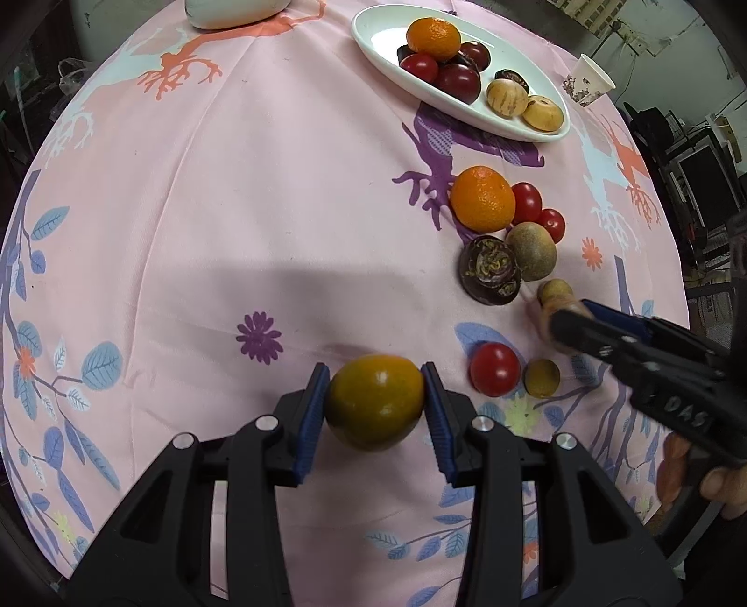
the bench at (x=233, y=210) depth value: 15.1 cm
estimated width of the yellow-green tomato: 3.6 cm
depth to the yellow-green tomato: 9.5 cm
